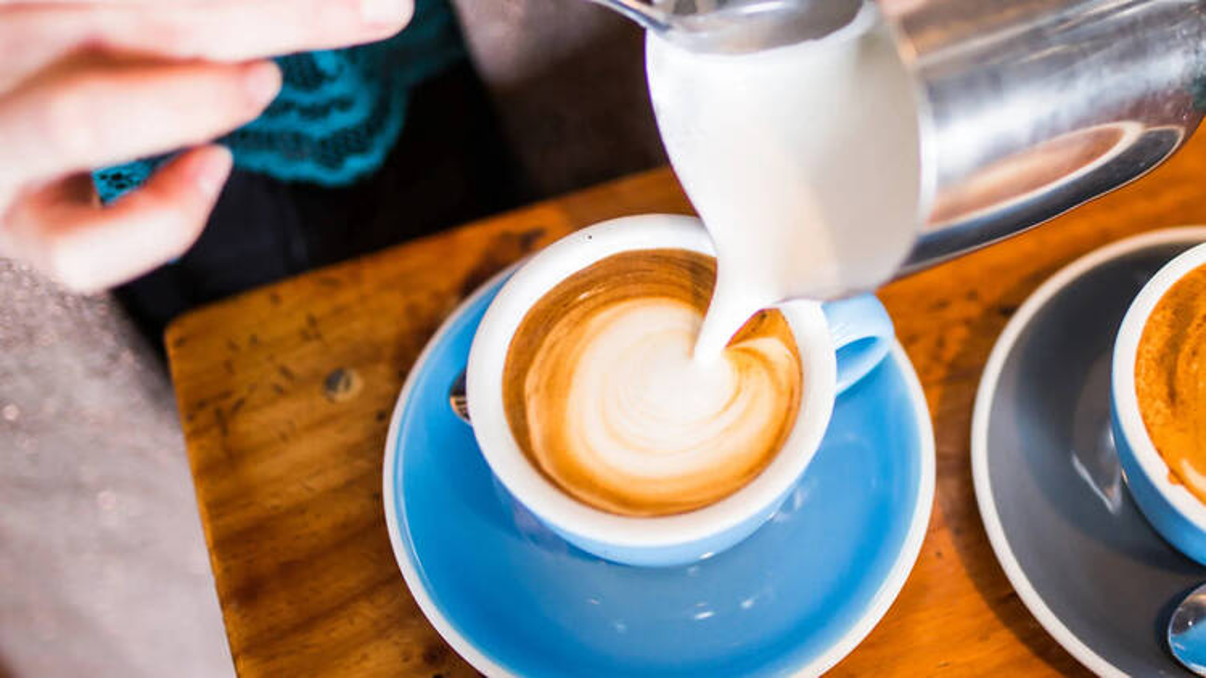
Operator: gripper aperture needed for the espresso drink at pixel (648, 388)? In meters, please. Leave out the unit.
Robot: 0.08
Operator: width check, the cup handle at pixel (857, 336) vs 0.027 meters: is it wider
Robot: no
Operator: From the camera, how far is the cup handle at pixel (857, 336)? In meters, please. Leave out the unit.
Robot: 0.31
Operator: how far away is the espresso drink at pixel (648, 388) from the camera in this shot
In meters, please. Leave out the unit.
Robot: 0.33
